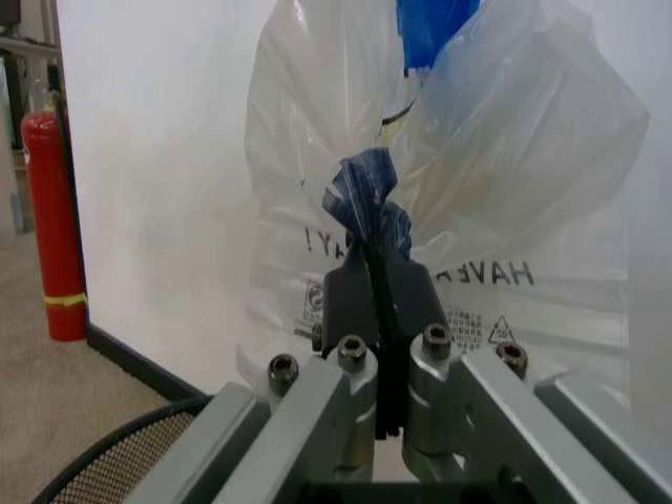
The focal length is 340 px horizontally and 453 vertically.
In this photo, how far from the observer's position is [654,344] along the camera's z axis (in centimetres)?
35.2

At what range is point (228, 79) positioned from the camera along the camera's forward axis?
594mm

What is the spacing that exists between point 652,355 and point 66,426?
100.5cm

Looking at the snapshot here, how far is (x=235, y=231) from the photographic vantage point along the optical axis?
64.0cm

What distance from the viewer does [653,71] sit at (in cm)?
33.0

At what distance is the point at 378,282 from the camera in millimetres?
116

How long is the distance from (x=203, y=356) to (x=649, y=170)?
0.77m

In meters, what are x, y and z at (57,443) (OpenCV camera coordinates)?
(-0.560, 0.288, 0.687)

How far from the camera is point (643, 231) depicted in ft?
1.14

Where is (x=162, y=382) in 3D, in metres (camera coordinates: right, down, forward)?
(-0.418, 0.235, 0.833)

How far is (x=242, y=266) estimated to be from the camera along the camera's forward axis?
0.65 metres

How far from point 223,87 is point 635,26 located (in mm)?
564

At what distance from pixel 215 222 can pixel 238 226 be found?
0.196 ft

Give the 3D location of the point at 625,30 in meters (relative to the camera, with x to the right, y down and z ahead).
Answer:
(0.295, -0.169, 0.336)

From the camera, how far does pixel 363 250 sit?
129 mm

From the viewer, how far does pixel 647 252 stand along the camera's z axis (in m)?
0.35
